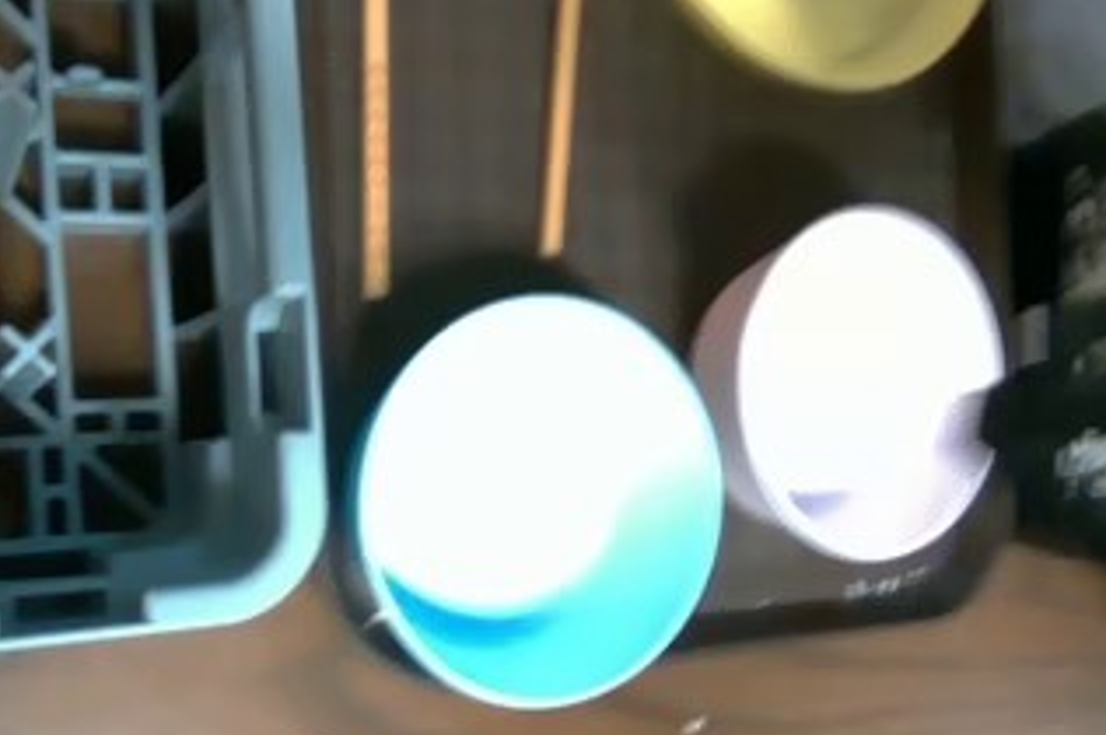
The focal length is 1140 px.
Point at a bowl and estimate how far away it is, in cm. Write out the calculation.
Pixel: (848, 334)
Edges: (812, 226), (903, 553)
Apparent size = √((903 - 812)² + (553 - 226)²) = 339 px
Real size ≈ 12.0 cm
Depth = focal length · real size / apparent size = 1140 · 12.0 / 339 = 40.4 cm
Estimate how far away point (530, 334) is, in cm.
34.0
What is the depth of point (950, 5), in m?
0.442
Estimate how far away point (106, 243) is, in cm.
31.2
